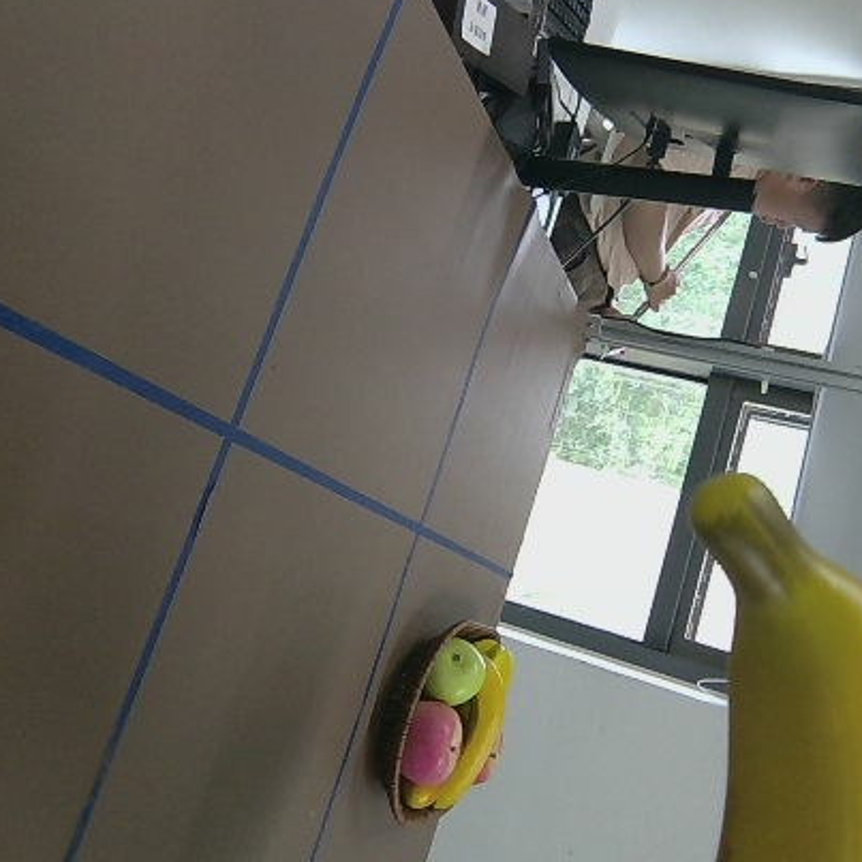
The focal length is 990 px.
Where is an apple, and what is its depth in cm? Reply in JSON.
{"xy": [435, 728], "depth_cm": 105.9}
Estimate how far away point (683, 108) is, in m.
1.11
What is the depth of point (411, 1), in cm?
80.1
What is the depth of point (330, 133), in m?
0.73
